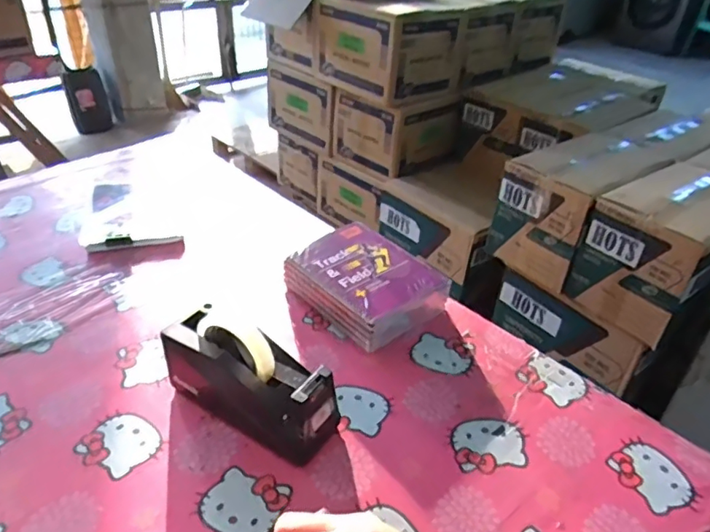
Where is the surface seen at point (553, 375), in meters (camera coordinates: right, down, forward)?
(0.255, 0.141, 0.705)

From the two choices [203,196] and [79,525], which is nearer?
[79,525]

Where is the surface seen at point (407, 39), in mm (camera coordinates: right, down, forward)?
(171, -733, 1779)

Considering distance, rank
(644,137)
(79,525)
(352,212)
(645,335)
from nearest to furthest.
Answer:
1. (79,525)
2. (645,335)
3. (644,137)
4. (352,212)

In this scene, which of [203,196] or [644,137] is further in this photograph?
[644,137]

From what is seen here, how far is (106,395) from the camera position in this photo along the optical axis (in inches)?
25.73

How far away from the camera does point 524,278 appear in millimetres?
1579

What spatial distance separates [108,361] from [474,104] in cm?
173.0

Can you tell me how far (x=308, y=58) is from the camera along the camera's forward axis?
2.078 meters

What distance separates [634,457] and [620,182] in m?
0.903

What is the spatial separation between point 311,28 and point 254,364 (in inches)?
68.21

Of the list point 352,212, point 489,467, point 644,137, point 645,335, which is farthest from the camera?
point 352,212

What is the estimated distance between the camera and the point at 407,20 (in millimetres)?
1728

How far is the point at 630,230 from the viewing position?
1.290 metres

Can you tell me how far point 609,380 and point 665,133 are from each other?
0.836m

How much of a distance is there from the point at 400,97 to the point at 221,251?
4.004 ft

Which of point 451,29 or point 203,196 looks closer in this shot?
point 203,196

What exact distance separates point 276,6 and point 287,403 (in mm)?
1935

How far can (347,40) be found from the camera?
191.5 cm

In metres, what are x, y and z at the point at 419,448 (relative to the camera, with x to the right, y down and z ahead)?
(0.072, 0.203, 0.611)

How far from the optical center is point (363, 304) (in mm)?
722

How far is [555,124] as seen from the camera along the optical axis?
1.820m

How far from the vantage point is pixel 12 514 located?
0.531 meters
